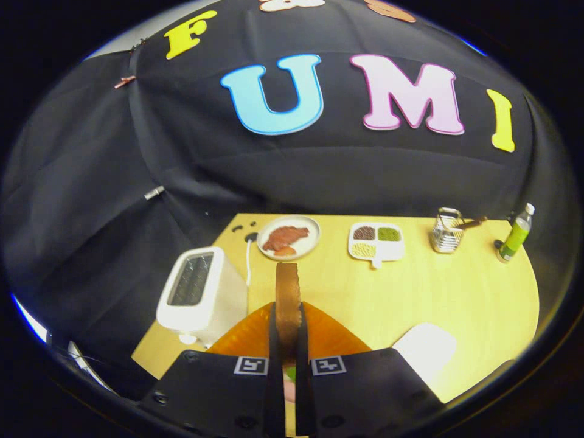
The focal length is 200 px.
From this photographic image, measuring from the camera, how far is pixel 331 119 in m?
0.521

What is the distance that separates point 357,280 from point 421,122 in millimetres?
555

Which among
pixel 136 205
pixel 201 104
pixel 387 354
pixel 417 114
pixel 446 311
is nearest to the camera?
pixel 387 354

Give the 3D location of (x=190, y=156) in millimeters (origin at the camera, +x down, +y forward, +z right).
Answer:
(-315, 740, -433)

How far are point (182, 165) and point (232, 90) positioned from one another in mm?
465

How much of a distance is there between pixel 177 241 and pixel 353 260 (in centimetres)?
87.6

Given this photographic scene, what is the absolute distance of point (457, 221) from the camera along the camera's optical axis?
436 millimetres

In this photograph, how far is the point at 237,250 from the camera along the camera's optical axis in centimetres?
64.0

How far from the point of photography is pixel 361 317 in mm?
354

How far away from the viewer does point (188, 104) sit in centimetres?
56.6

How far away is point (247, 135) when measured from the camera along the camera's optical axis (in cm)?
62.5

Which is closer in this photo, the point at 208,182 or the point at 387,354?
the point at 387,354

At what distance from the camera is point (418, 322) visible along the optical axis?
0.982 feet

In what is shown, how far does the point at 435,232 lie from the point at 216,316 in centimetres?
59.8

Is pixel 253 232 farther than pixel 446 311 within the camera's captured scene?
Yes

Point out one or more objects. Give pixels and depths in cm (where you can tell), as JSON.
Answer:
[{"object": "bread slice", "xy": [288, 298]}, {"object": "orange tray", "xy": [246, 334]}, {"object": "desk", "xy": [444, 298], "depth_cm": 32.4}]

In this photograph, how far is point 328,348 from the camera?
79mm

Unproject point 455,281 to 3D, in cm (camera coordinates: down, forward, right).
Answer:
(17.4, 34.7, 41.2)
